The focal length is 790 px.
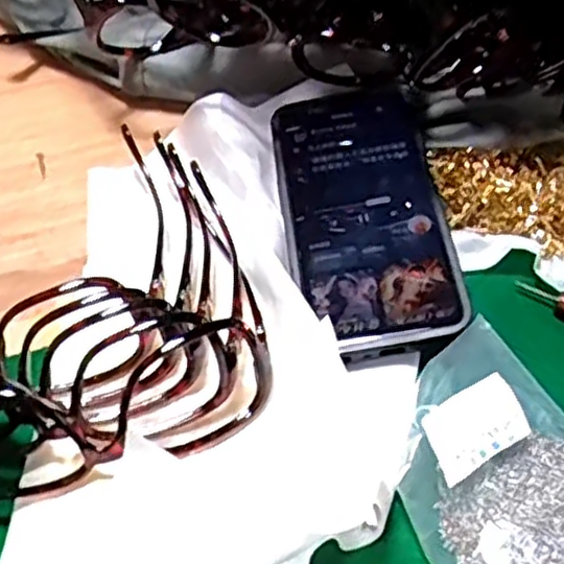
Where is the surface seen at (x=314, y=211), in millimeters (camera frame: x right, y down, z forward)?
(17, -36, 400)

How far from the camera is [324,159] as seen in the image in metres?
0.420

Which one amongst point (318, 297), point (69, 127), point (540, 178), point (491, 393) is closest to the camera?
point (491, 393)

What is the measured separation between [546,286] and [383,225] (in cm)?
8.7

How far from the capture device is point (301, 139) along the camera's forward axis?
0.432m

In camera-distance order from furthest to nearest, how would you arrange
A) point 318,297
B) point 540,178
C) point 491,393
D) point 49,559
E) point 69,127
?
1. point 69,127
2. point 540,178
3. point 318,297
4. point 491,393
5. point 49,559

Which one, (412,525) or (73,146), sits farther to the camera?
(73,146)

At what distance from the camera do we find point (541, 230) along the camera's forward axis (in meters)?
0.404

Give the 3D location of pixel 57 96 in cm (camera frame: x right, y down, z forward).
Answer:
(-13.5, -11.2, 48.8)

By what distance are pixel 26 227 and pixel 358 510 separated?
23.0 cm

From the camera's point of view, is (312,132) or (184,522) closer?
(184,522)

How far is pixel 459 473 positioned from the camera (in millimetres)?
313

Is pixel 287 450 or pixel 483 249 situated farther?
pixel 483 249

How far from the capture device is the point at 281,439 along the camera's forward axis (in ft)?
1.051

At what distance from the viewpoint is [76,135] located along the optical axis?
46.8cm

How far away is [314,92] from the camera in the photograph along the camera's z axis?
44.6 centimetres

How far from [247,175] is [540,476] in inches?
8.25

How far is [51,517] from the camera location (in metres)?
0.304

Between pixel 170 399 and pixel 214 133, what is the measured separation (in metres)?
0.158

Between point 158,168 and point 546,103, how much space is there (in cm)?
20.1

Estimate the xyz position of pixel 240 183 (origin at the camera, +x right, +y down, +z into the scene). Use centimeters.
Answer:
(-2.1, -5.2, 41.6)

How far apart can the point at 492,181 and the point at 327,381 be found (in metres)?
0.165

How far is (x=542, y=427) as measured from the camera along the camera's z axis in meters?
0.338
